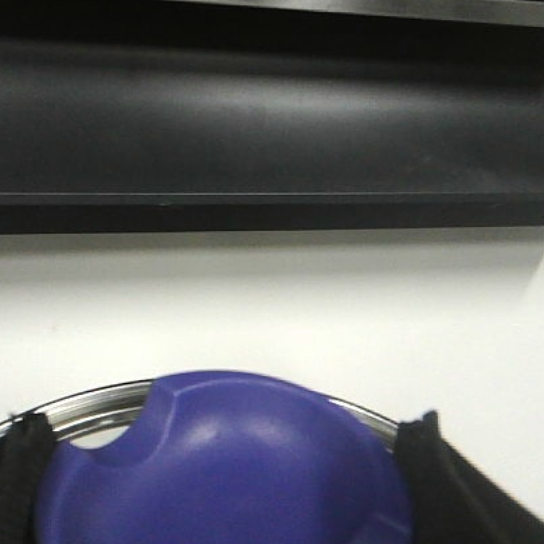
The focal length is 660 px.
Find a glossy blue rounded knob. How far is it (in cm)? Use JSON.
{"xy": [246, 504], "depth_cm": 10.8}
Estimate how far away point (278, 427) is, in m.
0.12
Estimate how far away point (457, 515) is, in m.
0.08
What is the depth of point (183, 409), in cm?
11.5
